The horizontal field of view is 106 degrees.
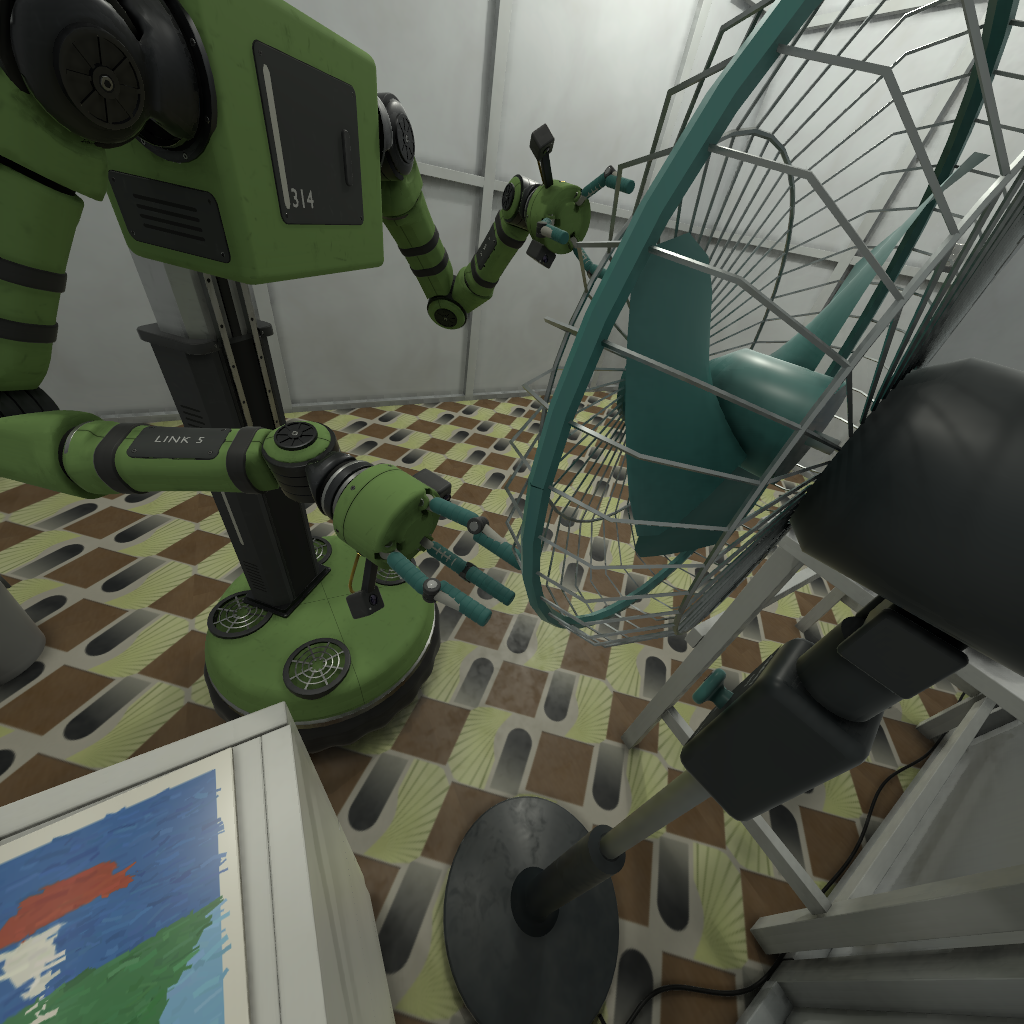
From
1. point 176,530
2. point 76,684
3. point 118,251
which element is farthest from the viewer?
point 118,251

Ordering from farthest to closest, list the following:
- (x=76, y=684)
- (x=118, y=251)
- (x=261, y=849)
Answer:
(x=118, y=251), (x=76, y=684), (x=261, y=849)

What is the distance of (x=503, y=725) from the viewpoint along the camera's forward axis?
105.5 cm

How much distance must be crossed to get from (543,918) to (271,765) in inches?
31.71

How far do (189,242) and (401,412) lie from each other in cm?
202.3

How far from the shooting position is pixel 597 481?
6.920 feet

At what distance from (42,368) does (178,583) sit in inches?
45.45

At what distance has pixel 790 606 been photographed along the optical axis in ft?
5.234

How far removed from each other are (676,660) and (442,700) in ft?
2.576

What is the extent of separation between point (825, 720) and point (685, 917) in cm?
98.3

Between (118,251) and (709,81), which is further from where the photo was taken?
(709,81)

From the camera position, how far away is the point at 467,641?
4.049ft

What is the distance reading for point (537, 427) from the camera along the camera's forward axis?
250.4cm

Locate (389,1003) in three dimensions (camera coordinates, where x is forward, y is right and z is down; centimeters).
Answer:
(61.7, -19.6, 78.8)

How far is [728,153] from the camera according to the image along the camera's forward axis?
0.275 ft

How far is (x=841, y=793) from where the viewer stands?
1.059 meters

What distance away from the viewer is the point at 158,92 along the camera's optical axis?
29.7 cm

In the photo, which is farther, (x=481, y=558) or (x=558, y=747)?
(x=481, y=558)

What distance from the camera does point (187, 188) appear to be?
1.205ft

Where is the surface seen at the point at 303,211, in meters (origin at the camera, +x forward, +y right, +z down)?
(0.439, -0.238, -0.343)

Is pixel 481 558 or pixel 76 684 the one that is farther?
pixel 481 558

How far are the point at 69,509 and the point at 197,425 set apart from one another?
4.291 feet

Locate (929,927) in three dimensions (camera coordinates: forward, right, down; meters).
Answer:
(0.538, 0.583, 0.581)
